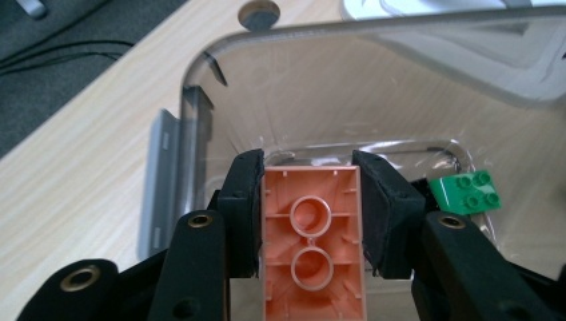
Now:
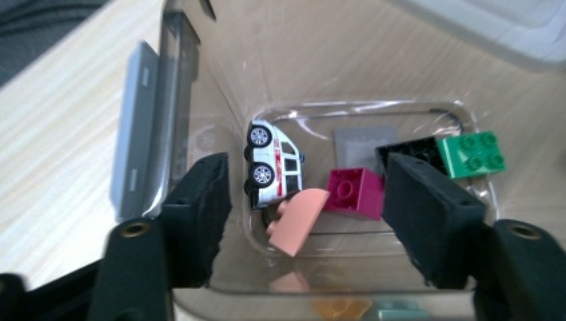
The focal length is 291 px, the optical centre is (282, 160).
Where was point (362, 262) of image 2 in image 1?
[368, 300]
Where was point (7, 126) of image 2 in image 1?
[32, 172]
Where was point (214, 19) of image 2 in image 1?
[225, 85]
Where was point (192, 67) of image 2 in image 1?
[207, 131]
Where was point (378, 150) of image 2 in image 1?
hidden
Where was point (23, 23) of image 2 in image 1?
[40, 60]
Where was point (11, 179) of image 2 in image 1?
[35, 223]
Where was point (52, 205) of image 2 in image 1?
[73, 248]
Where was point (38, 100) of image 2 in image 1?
[60, 147]
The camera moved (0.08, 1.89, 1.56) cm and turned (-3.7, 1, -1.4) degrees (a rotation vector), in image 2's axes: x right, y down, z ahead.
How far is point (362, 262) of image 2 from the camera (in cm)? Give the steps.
Same point in image 1: (368, 300)
Lens distortion: small
Corrected for the turn = (368, 300) rotated by (3.7, -1, 1.4) degrees = (357, 279)
Disparity in y = 279 − 262 = 17 px
Pixels from centre = 279 − 160 = 119 px
Depth = (focal length × move down − pixels from centre × move ahead) / disparity = (291 × 1.89 − 119 × 1.56) / 17 = (549.99 − 185.64) / 17 = 364.35 / 17 = 21.4 cm
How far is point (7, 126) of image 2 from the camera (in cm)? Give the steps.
Same point in image 1: (32, 172)
Lens distortion: small
Corrected for the turn = (32, 172) rotated by (3.7, -1, 1.4) degrees = (23, 147)
Disparity in y = 147 − 126 = 21 px
Pixels from centre = 147 − 160 = -13 px
Depth = (focal length × move down − pixels from centre × move ahead) / disparity = (291 × 1.89 − (-13) × 1.56) / 21 = (549.99 − (-20.28)) / 21 = 570.27 / 21 = 27.2 cm
